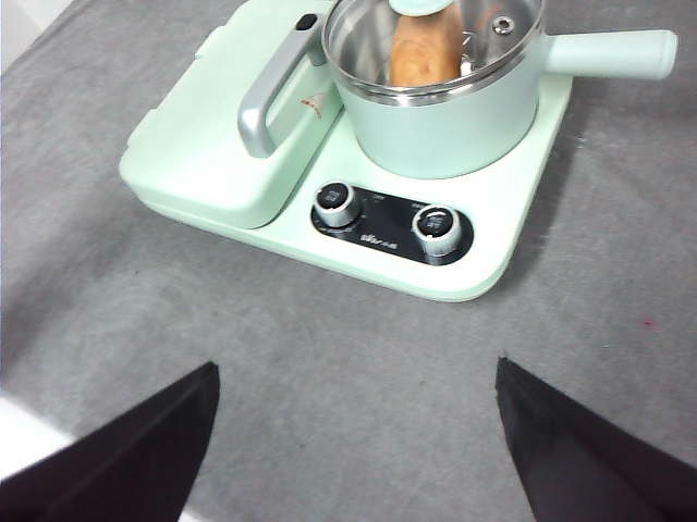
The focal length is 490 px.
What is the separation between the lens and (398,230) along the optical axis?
375mm

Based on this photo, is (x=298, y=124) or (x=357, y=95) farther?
(x=298, y=124)

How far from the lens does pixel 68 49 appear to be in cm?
76.4

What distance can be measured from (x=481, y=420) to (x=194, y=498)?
22.1 cm

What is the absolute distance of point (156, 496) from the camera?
92 millimetres

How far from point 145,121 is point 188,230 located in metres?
0.112

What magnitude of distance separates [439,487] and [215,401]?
0.843ft

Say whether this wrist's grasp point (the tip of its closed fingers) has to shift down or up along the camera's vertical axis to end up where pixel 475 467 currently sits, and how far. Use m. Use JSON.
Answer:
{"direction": "down", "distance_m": 0.110}

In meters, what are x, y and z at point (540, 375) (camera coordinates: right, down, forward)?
(0.130, 0.083, 0.350)

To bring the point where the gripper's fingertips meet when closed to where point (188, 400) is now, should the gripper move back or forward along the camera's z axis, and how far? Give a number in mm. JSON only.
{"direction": "back", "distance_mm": 21}

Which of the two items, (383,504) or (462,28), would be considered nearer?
(383,504)

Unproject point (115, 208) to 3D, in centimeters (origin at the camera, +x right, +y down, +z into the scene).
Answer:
(-27.1, -5.8, 55.4)

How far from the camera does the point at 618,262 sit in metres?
0.376

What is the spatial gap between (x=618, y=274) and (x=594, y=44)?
0.166 metres

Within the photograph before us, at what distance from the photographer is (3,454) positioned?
0.431 metres

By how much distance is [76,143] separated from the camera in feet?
2.080

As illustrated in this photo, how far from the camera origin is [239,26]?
1.665ft

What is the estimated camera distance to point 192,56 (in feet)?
2.188

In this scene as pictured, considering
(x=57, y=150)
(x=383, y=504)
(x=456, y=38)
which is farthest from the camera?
(x=57, y=150)

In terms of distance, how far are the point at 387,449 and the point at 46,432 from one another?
0.304 meters

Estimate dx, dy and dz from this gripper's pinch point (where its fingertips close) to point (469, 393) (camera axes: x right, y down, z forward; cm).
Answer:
(8.0, 6.7, 23.3)

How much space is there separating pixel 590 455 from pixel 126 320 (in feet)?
1.535

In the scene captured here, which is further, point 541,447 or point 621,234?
point 621,234

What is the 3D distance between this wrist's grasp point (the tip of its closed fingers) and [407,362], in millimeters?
264

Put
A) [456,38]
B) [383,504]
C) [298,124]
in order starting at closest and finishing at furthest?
1. [383,504]
2. [456,38]
3. [298,124]

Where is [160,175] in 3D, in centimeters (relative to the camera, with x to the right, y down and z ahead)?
(-17.0, -7.3, 42.7)

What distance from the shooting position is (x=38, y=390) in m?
0.455
